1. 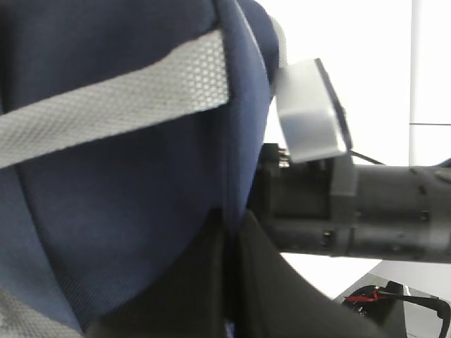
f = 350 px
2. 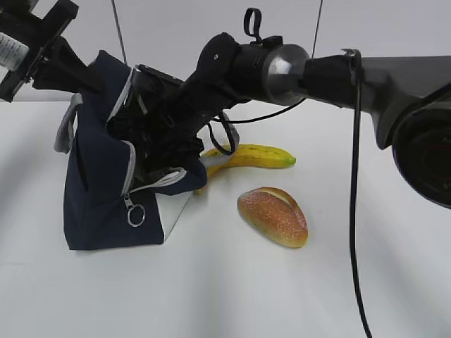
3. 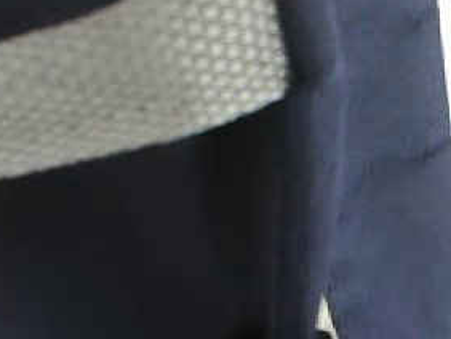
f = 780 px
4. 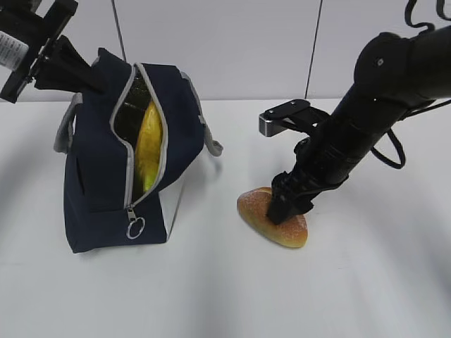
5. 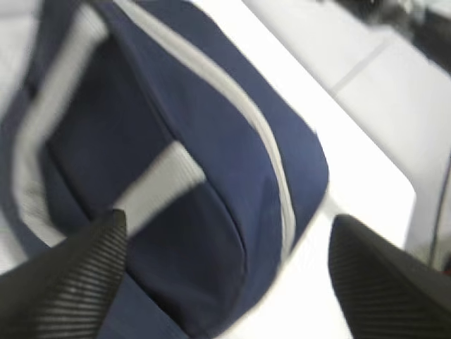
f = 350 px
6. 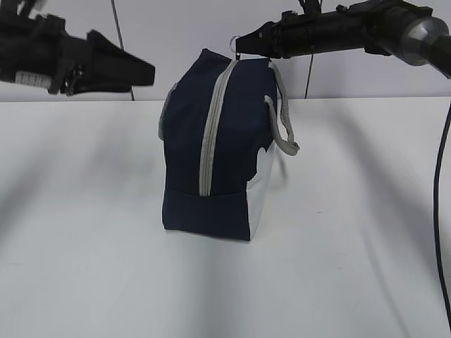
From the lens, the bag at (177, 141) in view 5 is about 6.4 in away.
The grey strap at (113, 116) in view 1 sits 3.9 in from the camera.
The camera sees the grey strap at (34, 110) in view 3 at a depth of 4.1 in.
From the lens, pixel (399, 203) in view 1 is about 7.2 in away.
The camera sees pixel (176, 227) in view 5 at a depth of 7.0 in.
